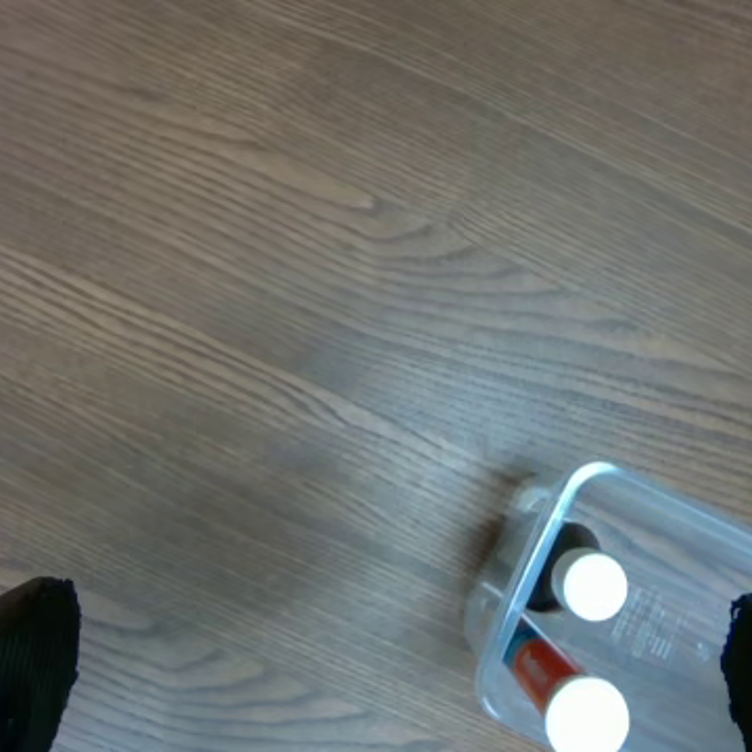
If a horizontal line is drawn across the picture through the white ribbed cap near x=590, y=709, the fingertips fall above it.
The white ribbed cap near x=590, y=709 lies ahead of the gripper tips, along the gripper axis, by 0.115 meters.
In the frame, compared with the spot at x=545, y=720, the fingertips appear higher.
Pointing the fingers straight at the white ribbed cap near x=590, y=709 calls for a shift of 0.077 meters to the right and 0.168 meters down.
